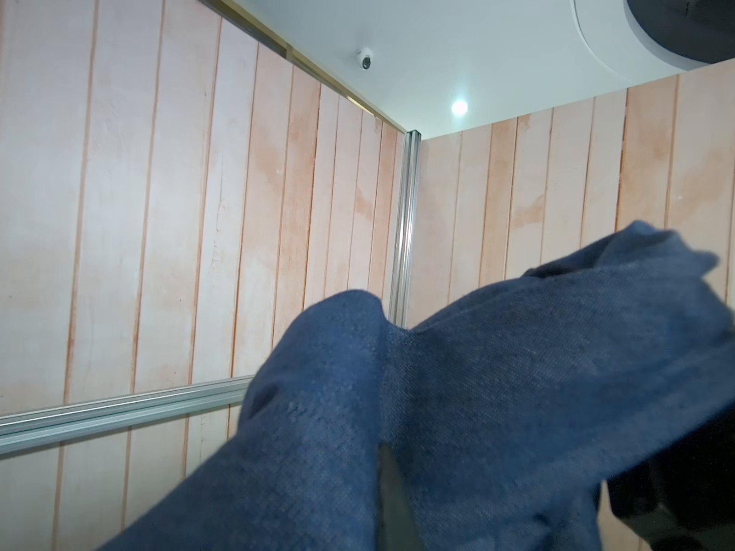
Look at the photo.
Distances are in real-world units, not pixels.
The straight-line distance between pixel (59, 64) and pixel (230, 283) is 0.315 m.
Pixel (41, 213) is at a depth of 0.356 m.
The distance separating pixel (217, 285) and pixel (307, 301) is roughly 0.187 m.
